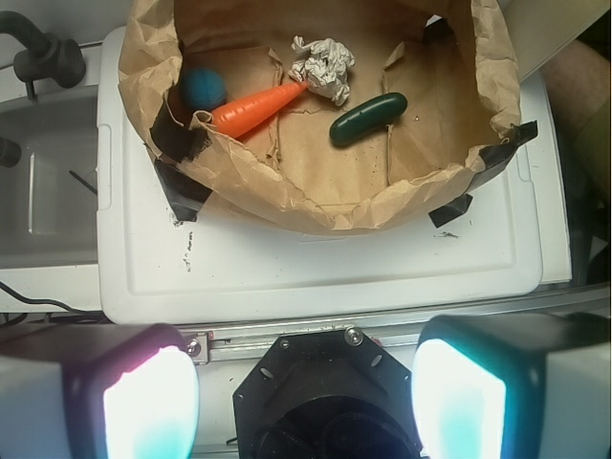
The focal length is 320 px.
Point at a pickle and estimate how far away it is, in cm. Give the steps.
Pixel: (368, 119)
Edges: (330, 138), (405, 97)
Apparent size = √((405 − 330)² + (138 − 97)²) = 85 px
True size ≈ 7.2 cm
Distance from the camera = focal length × true size ÷ apparent size = 320 × 7.2 ÷ 85 = 27.1 cm
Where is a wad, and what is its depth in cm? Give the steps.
Pixel: (324, 67)
Edges: (292, 65), (347, 74)
Apparent size = √((347 − 292)² + (74 − 65)²) = 56 px
True size ≈ 5.0 cm
Distance from the camera = focal length × true size ÷ apparent size = 320 × 5.0 ÷ 56 = 28.6 cm
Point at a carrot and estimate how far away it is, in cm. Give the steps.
Pixel: (256, 109)
Edges: (254, 94), (266, 120)
Apparent size = √((266 − 254)² + (120 − 94)²) = 29 px
True size ≈ 2.5 cm
Distance from the camera = focal length × true size ÷ apparent size = 320 × 2.5 ÷ 29 = 27.6 cm
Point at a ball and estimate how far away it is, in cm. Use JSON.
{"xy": [203, 88], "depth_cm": 27.4}
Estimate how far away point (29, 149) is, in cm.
33.3
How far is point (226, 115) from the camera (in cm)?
27.4
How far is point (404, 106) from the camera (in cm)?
26.7
